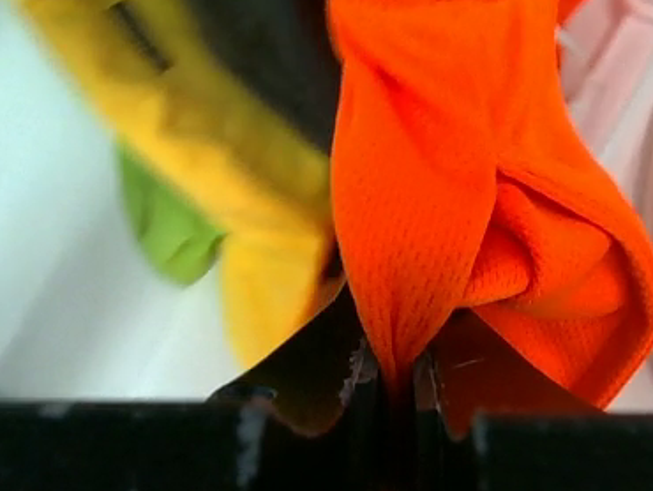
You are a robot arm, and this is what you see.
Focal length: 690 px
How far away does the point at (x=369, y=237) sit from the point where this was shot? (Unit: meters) Looks like 0.110 m.
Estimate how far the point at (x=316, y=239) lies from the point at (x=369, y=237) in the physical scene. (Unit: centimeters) Looks like 29.6 cm.
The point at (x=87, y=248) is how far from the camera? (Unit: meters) It's roughly 0.515 m from the lens.
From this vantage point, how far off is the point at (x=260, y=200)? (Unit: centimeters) Somewhere near 39.3 cm.
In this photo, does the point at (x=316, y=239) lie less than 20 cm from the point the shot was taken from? No.
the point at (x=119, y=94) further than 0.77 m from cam No.
